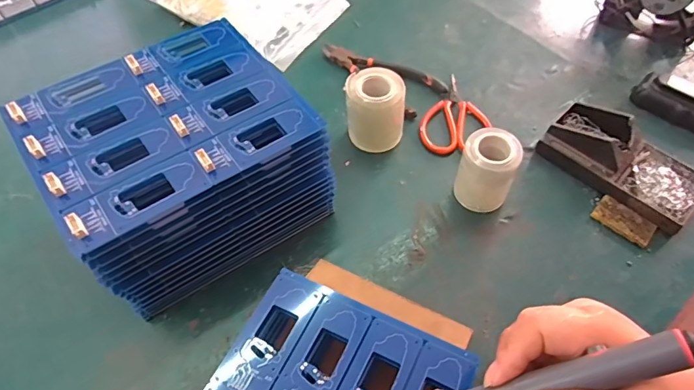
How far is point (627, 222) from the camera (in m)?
0.43
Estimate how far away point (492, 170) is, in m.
0.40
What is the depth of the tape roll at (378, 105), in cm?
46.0
